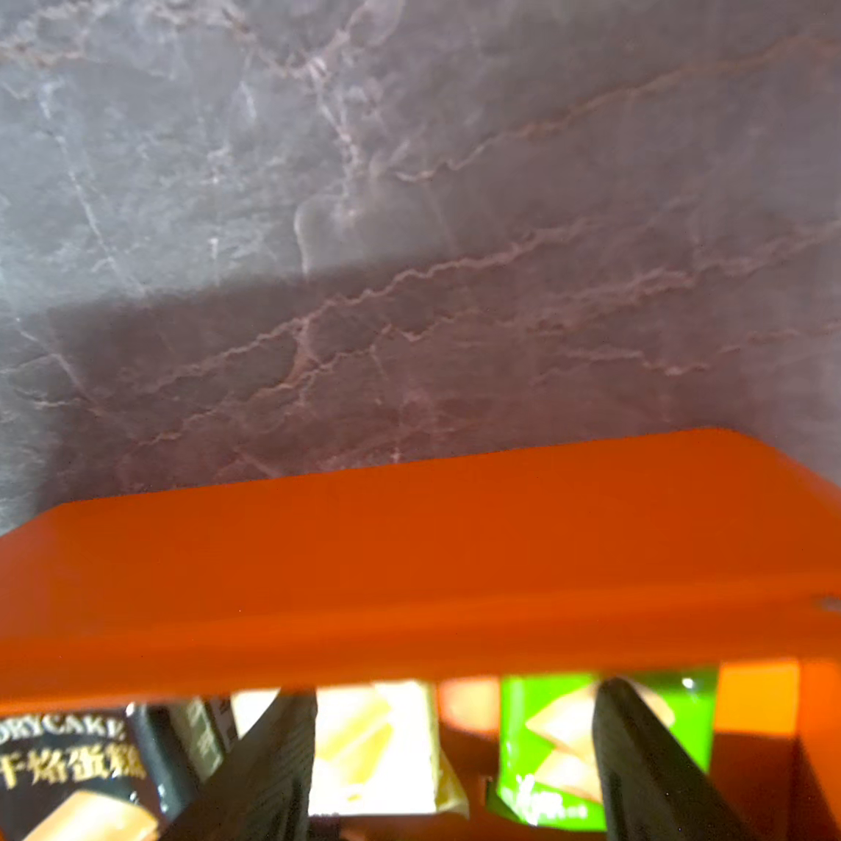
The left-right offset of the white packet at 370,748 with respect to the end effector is 1.8 cm to the left.
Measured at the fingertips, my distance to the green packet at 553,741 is 3.0 cm.
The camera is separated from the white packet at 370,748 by 10.8 cm.
